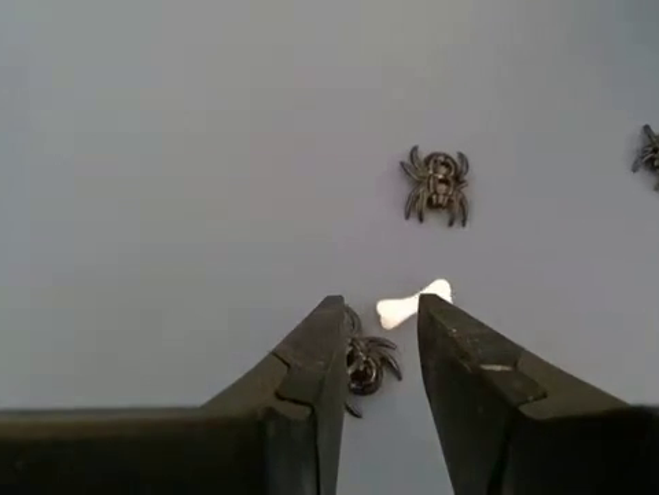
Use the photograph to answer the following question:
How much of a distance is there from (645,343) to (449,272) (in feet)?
0.229

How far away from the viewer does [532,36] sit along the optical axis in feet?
0.608

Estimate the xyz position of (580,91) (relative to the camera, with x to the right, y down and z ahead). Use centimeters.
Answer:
(10.2, -6.3, 17.8)

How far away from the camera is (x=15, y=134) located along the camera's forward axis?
0.158 m

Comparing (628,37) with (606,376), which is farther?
(628,37)

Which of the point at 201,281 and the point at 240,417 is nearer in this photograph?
the point at 240,417

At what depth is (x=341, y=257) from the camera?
150 millimetres

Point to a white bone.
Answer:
(411, 303)

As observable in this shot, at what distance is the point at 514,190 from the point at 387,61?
7.1 cm

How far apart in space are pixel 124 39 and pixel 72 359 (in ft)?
0.394

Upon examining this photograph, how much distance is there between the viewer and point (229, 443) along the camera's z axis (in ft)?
0.113

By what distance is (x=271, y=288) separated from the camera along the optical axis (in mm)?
146

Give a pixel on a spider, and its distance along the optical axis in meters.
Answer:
[435, 184], 0.157 meters

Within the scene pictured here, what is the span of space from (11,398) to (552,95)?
8.48 inches

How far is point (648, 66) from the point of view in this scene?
7.25 inches

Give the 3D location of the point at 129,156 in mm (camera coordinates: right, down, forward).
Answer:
(-70, -32, 157)

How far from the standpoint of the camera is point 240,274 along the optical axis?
0.481ft

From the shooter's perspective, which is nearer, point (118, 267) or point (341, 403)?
point (341, 403)

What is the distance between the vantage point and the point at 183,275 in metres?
0.145
